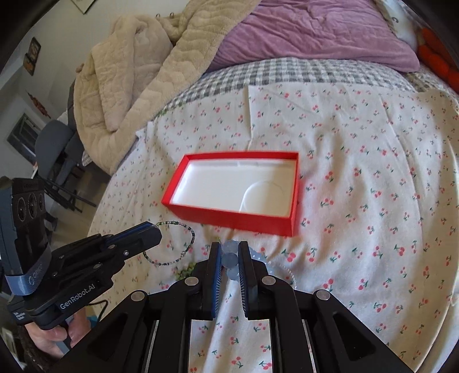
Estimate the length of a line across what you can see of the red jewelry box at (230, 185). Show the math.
Real span ≈ 10.4 cm
Edges: (226, 226), (234, 151)
Apparent span = √((234 − 226)² + (226 − 151)²) = 75 px
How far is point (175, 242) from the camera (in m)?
0.264
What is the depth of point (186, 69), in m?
0.456
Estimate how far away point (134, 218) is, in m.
0.339
